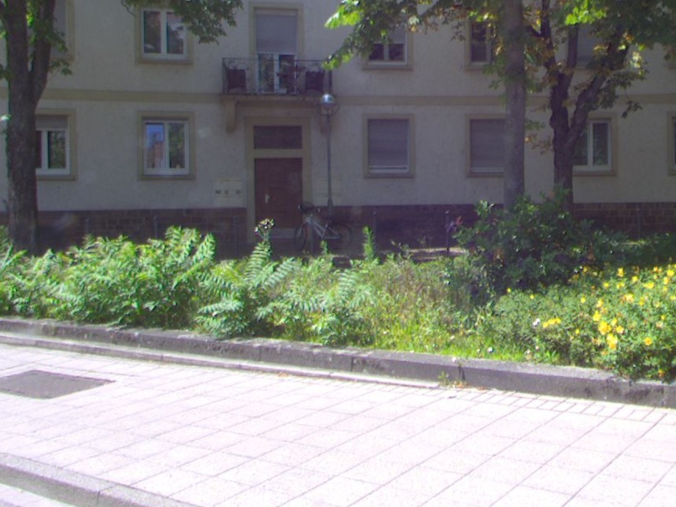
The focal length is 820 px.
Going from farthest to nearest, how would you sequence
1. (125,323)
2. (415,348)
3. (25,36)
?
(25,36) > (125,323) > (415,348)

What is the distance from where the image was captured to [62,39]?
737 inches

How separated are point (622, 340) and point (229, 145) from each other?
62.4 feet

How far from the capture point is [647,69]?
2305 centimetres

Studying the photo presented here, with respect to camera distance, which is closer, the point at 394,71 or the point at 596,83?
the point at 596,83

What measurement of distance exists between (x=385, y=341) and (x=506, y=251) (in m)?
1.50

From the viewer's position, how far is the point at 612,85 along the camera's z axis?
18877mm

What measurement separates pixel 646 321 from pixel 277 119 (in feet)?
62.0

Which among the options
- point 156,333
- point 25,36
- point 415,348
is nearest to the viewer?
point 415,348

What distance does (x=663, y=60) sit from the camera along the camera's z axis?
75.1 feet

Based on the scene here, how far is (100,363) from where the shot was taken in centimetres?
802

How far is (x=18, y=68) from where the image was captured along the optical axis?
60.8 ft

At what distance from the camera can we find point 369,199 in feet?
78.6

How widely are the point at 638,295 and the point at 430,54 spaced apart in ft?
61.8

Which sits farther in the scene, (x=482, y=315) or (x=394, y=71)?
(x=394, y=71)

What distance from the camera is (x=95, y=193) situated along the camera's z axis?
22808 mm

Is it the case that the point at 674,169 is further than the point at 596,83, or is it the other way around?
the point at 674,169

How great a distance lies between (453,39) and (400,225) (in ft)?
18.5

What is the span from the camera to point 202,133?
2331 centimetres

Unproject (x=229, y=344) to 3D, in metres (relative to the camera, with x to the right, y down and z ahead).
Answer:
(-0.94, 0.76, 7.48)

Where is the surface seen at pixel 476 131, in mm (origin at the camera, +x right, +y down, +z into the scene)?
(4122, -3464, 23950)

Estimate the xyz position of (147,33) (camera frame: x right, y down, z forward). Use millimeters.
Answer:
(-5169, -5822, 23143)

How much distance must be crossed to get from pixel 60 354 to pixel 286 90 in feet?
49.9
